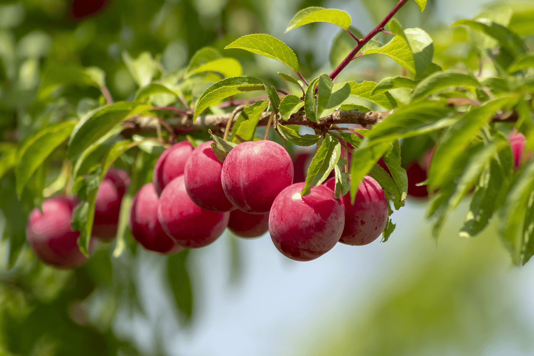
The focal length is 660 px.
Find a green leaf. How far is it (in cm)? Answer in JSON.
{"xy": [461, 139], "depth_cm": 28.7}
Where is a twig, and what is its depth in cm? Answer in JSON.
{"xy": [231, 120], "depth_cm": 39.9}
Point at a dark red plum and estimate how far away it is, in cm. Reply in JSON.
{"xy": [306, 222], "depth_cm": 33.7}
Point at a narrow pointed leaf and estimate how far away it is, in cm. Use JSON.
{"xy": [102, 125], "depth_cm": 42.0}
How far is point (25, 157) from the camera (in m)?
0.468
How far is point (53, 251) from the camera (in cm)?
54.5
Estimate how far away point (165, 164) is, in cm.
43.1
